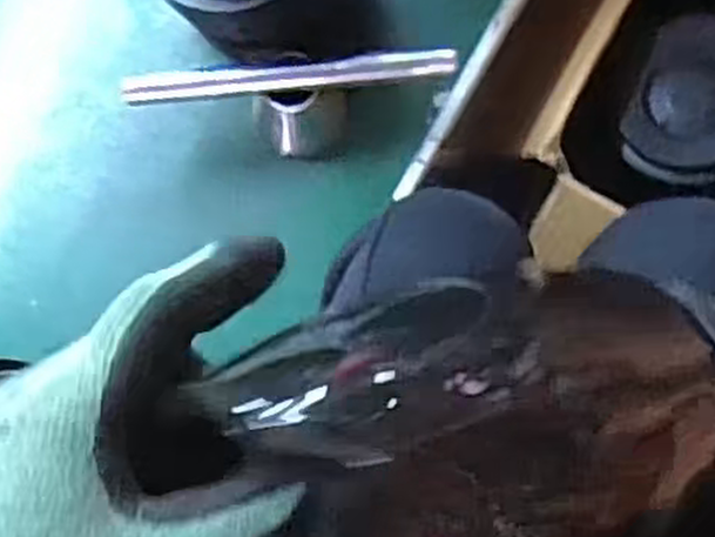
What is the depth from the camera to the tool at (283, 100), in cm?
58.6
